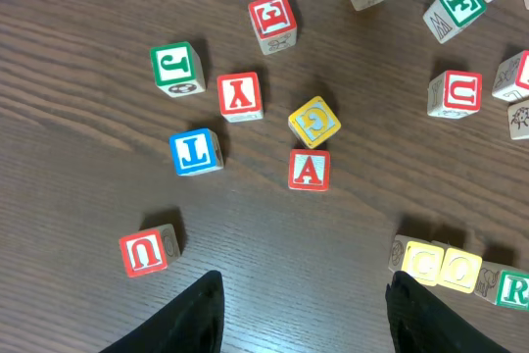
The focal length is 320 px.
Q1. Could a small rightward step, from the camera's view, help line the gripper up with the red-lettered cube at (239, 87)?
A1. no

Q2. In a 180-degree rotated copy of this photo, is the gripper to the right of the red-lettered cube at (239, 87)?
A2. no

